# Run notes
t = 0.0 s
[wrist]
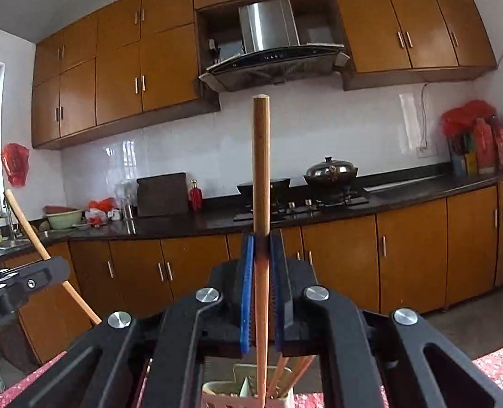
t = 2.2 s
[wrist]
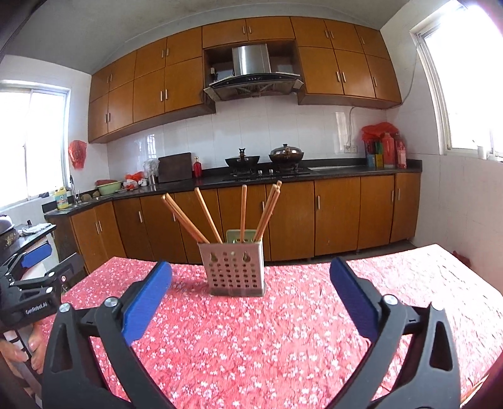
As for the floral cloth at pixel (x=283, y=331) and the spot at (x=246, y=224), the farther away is the spot at (x=246, y=224).
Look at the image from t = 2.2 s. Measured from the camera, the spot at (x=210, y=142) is 192 centimetres away.
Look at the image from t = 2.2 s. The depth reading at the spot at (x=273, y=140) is 187 centimetres.
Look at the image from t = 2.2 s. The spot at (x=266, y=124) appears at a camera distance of 185 centimetres.
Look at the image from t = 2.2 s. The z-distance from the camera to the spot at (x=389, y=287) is 34 centimetres.
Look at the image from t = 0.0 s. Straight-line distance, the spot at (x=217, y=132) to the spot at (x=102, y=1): 146 centimetres.
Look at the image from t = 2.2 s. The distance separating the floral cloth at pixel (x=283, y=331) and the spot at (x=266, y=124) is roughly 187 centimetres.
